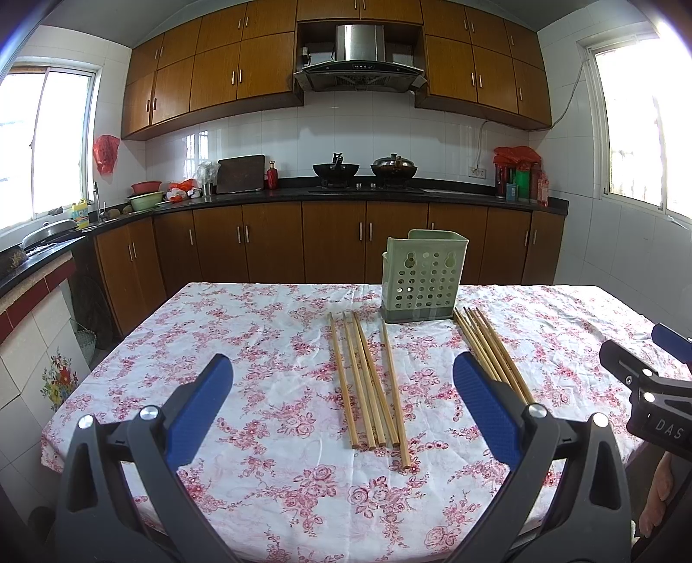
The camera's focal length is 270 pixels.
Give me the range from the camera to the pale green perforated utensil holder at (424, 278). ~1.3ft
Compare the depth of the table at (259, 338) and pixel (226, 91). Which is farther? Pixel (226, 91)
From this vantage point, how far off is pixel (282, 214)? ~5.0ft
